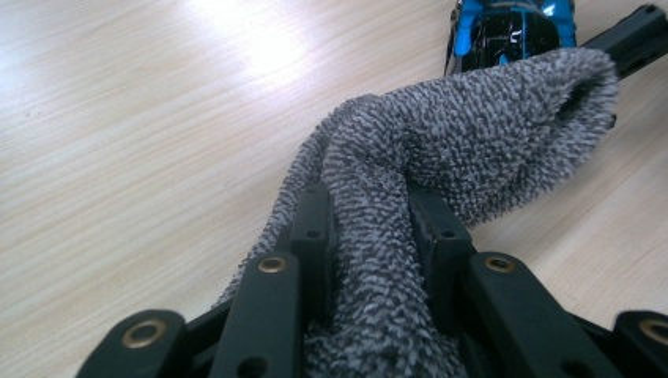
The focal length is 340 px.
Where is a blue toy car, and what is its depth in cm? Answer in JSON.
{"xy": [506, 30], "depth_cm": 17.4}
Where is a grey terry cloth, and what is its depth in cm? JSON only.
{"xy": [486, 134], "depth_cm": 9.6}
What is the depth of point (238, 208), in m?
0.161
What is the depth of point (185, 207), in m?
0.163
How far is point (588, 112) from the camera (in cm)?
11.0
